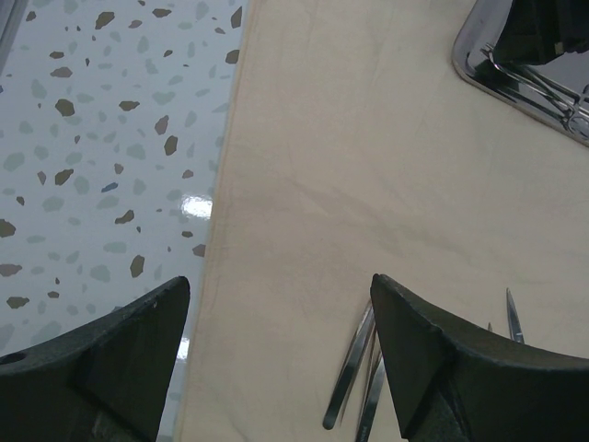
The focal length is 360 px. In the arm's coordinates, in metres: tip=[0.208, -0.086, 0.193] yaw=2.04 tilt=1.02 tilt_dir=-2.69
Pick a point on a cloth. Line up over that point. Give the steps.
Cloth: at (369, 163)
Going straight down, the gripper lands at: (284, 286)
Error right in the picture: about 0.081 m
Error up in the picture: about 0.117 m
Picture right, in the arm's axes = (cos(yaw), sin(yaw)) = (cos(2.04), sin(2.04)) = (-0.452, 0.892)
Picture up, in the arm's axes = (-sin(yaw), cos(yaw)) = (-0.892, -0.452)
Move = error right * picture right + error up * picture up = 0.081 * (-0.452, 0.892) + 0.117 * (-0.892, -0.452) = (-0.141, 0.019) m
New position = tip + move = (0.208, -0.086) + (-0.141, 0.019) = (0.067, -0.067) m
Distance to move = sqrt((-0.141)^2 + 0.019^2) = 0.142 m
Lined up before the move (within 0.02 m)? 0.142 >= 0.02, so no
